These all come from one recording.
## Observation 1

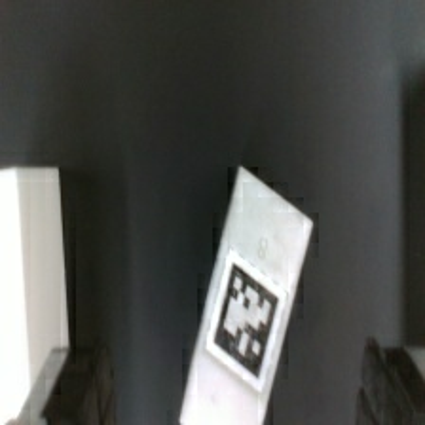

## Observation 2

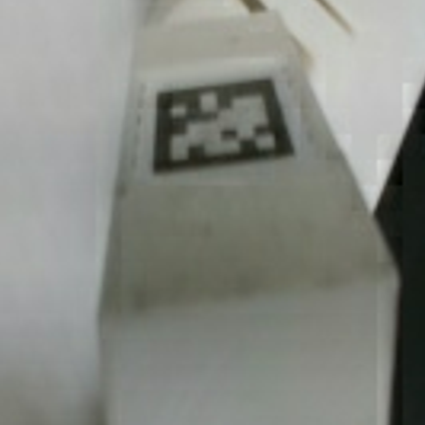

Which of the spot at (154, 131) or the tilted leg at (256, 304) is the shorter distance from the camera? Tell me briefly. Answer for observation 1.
Pretty sure it's the tilted leg at (256, 304).
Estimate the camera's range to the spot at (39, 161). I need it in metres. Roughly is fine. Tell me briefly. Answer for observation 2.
About 0.14 m.
